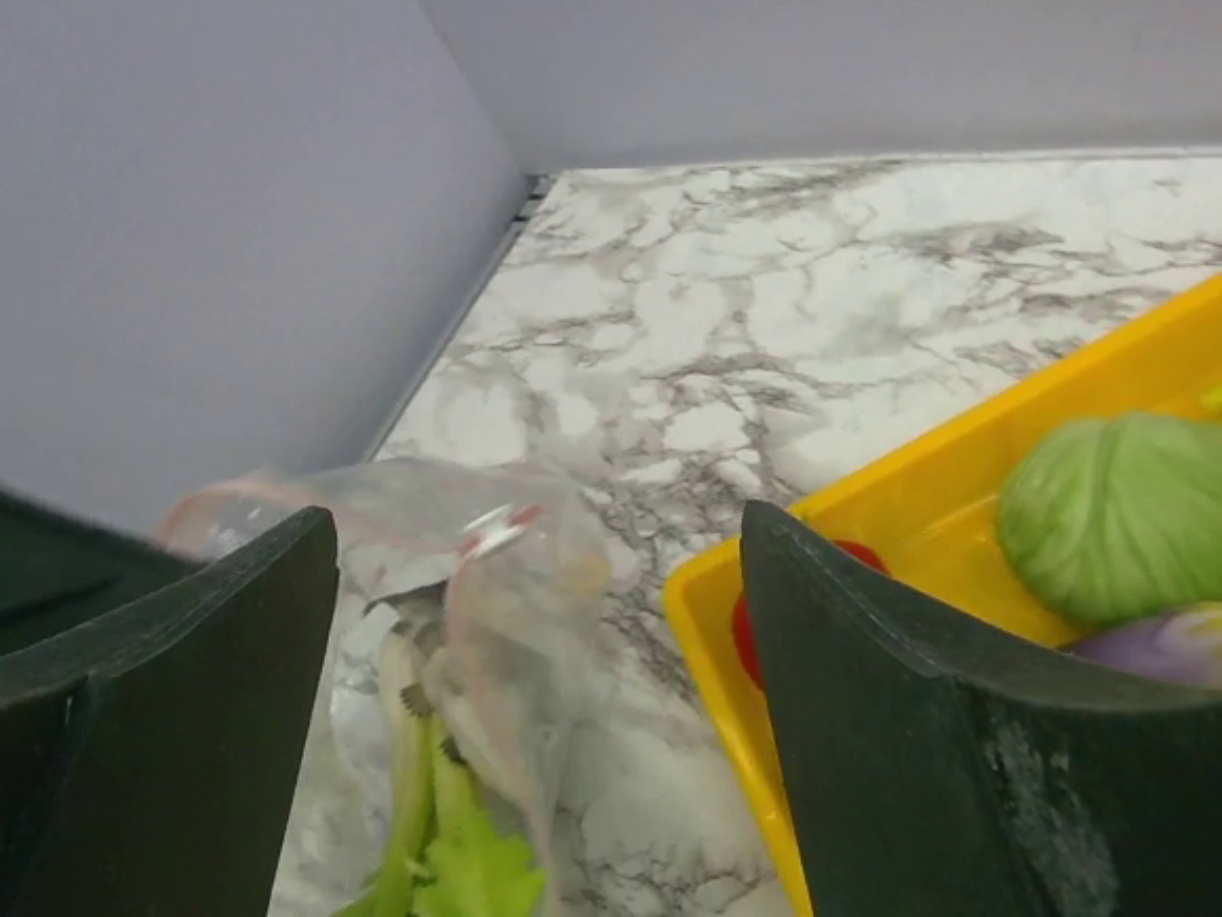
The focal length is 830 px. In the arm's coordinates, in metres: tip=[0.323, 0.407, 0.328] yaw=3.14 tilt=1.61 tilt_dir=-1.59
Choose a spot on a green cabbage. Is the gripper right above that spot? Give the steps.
Green cabbage: at (1119, 515)
Spot straight below the gripper: (860, 893)
Error right in the picture: about 0.140 m
Error up in the picture: about 0.099 m
Picture right, in the arm's axes = (cos(yaw), sin(yaw)) = (cos(3.14), sin(3.14)) = (-1.000, 0.002)
Picture up, in the arm's axes = (-sin(yaw), cos(yaw)) = (-0.002, -1.000)
Move = error right * picture right + error up * picture up = 0.140 * (-1.000, 0.002) + 0.099 * (-0.002, -1.000) = (-0.140, -0.099) m
Target = tip + move = (0.323, 0.407) + (-0.140, -0.099) = (0.183, 0.308) m
Distance to move = sqrt((-0.140)^2 + (-0.099)^2) = 0.171 m
Lined up (within 0.02 m)? 0.171 >= 0.02, so no
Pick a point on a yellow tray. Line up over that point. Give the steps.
Yellow tray: at (923, 504)
Spot straight below the gripper: (860, 893)
Error right in the picture: about 0.076 m
Error up in the picture: about 0.161 m
Picture right, in the arm's axes = (cos(yaw), sin(yaw)) = (cos(3.14), sin(3.14)) = (-1.000, 0.002)
Picture up, in the arm's axes = (-sin(yaw), cos(yaw)) = (-0.002, -1.000)
Move = error right * picture right + error up * picture up = 0.076 * (-1.000, 0.002) + 0.161 * (-0.002, -1.000) = (-0.076, -0.161) m
Target = tip + move = (0.323, 0.407) + (-0.076, -0.161) = (0.247, 0.246) m
Distance to move = sqrt((-0.076)^2 + (-0.161)^2) = 0.178 m
Lined up already (within 0.02 m)? 0.178 >= 0.02, so no
